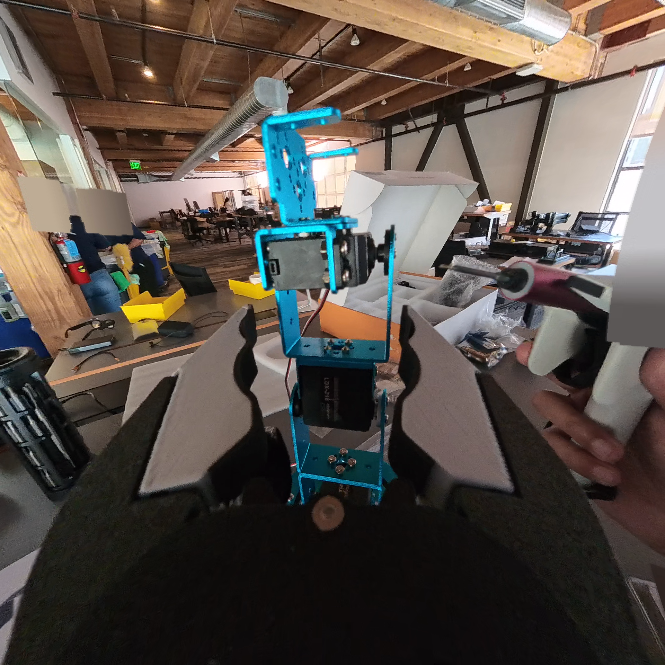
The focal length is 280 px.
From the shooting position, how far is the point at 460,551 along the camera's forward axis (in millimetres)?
47

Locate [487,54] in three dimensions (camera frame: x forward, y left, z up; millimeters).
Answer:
(3300, -1838, 3292)

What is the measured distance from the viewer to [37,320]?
1968 millimetres

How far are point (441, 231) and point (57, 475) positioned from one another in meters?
0.848

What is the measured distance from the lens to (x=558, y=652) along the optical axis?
1.48 inches

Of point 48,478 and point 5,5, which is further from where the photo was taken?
point 5,5

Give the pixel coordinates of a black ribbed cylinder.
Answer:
[32,414]

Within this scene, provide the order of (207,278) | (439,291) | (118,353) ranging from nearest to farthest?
(439,291) → (118,353) → (207,278)

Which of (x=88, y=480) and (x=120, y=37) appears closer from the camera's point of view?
(x=88, y=480)

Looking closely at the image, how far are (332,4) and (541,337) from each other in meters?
3.428

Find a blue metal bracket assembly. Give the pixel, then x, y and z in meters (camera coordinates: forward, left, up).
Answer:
(287, 180), at (0.104, 0.017, 0.056)

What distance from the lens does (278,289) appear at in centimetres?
11.7

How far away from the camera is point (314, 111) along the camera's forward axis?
89 millimetres

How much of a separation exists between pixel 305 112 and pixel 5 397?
0.386 meters

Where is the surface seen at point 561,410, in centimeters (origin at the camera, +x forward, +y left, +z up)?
(20.0, -16.4, -5.6)

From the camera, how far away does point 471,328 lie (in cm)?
62.4

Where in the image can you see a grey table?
[108, 360]

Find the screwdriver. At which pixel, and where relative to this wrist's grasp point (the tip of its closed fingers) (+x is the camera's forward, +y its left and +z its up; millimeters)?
(547, 284), offset (-15, -106, 9)

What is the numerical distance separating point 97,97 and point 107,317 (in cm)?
545.4

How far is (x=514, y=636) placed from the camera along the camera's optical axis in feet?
0.127

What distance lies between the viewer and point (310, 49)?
13.175 ft
